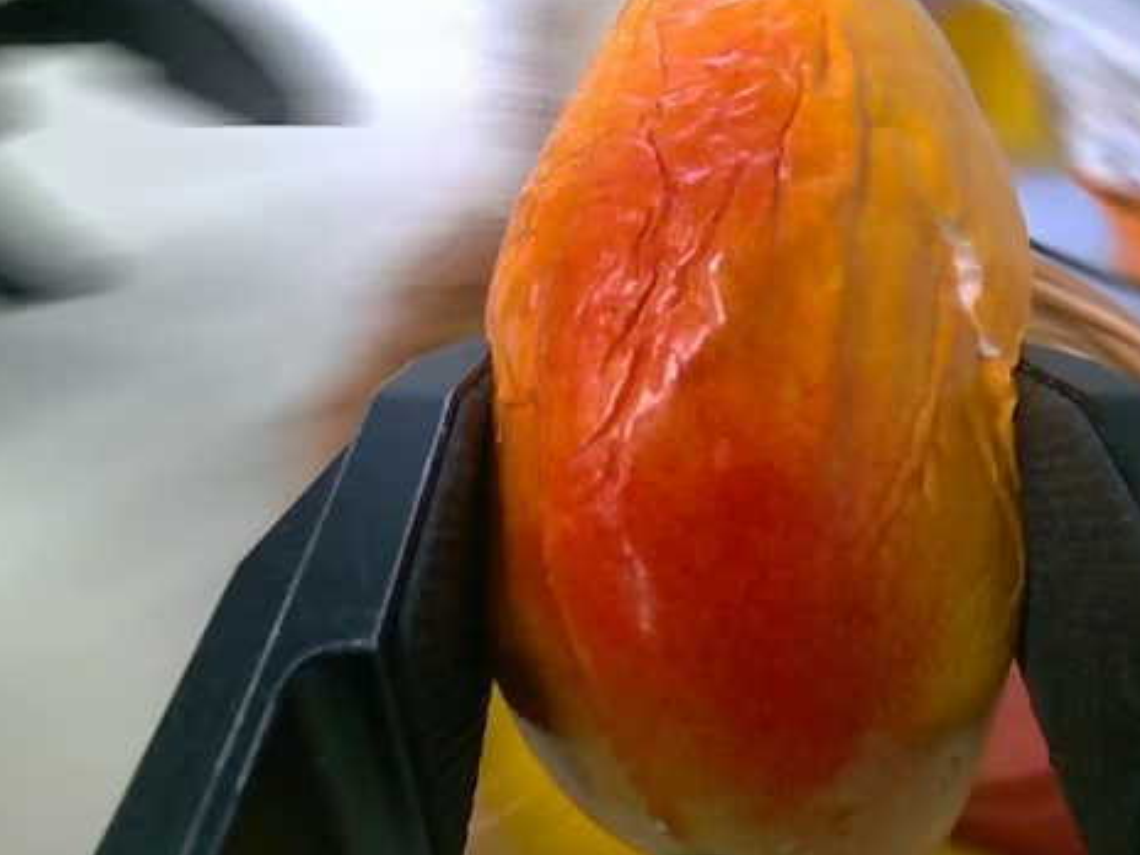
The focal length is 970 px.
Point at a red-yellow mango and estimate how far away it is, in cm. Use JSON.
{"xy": [757, 399], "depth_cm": 6.7}
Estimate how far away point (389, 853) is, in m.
0.064
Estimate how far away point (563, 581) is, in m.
0.069
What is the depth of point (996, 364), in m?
0.078
